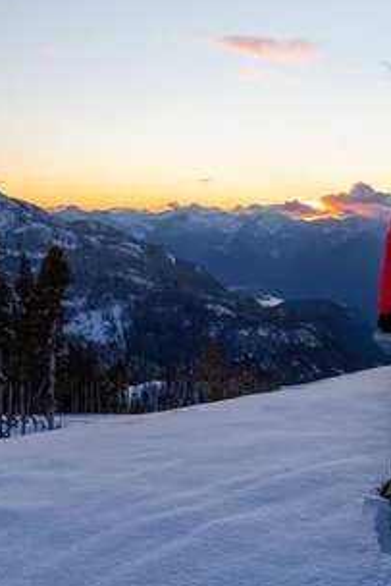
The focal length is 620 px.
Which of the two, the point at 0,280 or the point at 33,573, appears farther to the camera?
the point at 0,280

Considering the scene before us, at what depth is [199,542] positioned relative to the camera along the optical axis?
11.7 feet

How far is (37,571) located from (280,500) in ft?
4.99

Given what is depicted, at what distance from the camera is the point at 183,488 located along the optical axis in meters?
4.60

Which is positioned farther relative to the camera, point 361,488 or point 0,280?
point 0,280

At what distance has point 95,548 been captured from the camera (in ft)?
12.2

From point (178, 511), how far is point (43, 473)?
1928mm

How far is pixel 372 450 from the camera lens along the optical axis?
517cm

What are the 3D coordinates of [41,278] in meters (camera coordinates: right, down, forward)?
(-9.17, -0.87, 38.57)

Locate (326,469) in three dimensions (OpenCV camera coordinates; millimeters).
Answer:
(991, 1328, 4643)

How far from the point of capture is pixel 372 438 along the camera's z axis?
5606 mm

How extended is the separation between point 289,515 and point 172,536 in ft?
2.35

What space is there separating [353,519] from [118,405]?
7483cm

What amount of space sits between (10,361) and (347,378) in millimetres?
29602

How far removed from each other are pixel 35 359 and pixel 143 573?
38878 millimetres

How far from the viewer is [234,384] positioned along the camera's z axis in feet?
144

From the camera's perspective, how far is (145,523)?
3990 mm

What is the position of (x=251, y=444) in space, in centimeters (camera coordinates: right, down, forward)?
(53, 140, 578)

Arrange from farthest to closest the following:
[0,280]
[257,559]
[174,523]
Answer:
[0,280], [174,523], [257,559]

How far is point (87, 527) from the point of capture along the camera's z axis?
13.4ft

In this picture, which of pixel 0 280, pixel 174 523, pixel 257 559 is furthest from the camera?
pixel 0 280

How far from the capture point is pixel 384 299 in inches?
159
